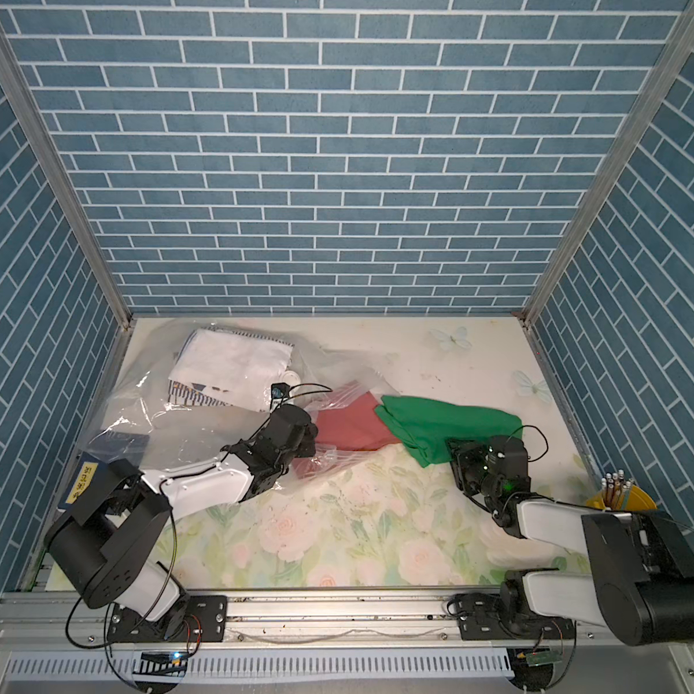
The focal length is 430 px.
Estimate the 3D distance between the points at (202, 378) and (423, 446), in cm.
52.3
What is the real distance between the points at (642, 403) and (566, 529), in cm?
46.6
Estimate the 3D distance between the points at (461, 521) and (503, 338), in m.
0.566
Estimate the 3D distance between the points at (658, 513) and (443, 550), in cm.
42.1
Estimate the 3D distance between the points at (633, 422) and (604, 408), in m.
0.094
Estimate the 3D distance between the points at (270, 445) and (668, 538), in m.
0.512
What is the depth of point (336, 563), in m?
0.815
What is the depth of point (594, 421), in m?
1.008
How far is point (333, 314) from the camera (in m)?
1.270
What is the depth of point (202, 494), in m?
0.545
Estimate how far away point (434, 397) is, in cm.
105.8
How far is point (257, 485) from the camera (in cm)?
64.7
